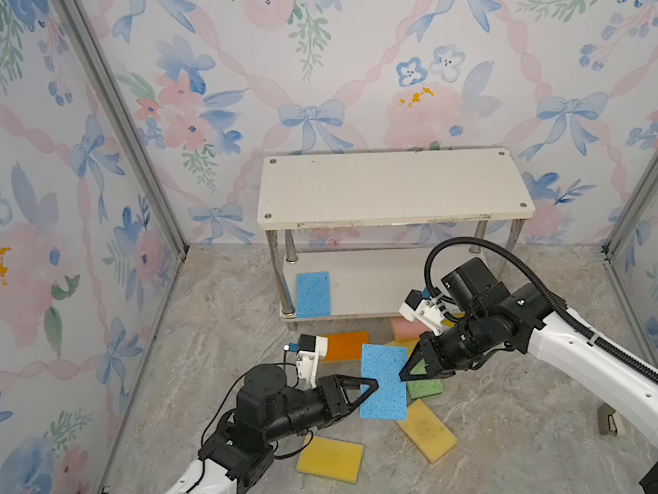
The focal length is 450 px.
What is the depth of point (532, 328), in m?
0.548
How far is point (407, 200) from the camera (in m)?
0.823
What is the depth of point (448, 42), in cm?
87.2
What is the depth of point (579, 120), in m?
0.987
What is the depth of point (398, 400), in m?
0.733
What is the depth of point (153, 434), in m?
0.905
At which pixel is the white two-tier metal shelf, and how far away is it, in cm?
(432, 184), 85.6 cm
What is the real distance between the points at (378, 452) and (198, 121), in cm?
79.7
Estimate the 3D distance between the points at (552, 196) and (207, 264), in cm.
91.4
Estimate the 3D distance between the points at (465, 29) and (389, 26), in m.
0.143
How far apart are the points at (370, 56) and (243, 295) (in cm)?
61.9
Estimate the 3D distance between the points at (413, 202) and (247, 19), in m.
0.458
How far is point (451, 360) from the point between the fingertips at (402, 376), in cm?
10.8
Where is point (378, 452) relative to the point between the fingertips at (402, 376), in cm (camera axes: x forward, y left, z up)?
13.3, 3.8, -17.3
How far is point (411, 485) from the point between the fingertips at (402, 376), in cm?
24.2
